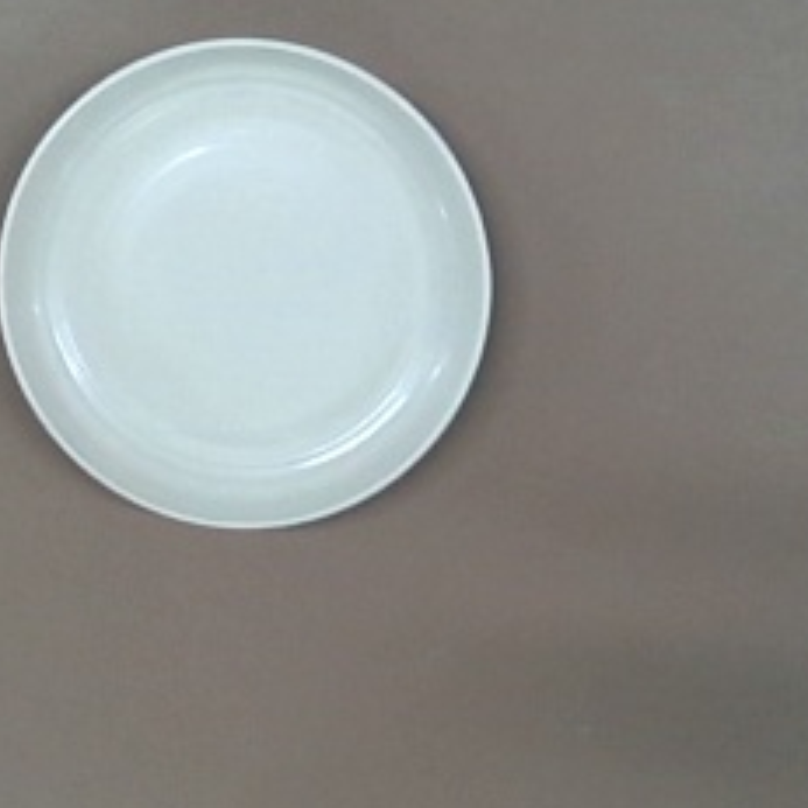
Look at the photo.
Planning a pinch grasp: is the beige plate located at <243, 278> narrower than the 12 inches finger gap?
Yes

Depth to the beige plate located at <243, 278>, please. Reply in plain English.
The distance from the camera to the beige plate located at <243, 278> is 566 millimeters.

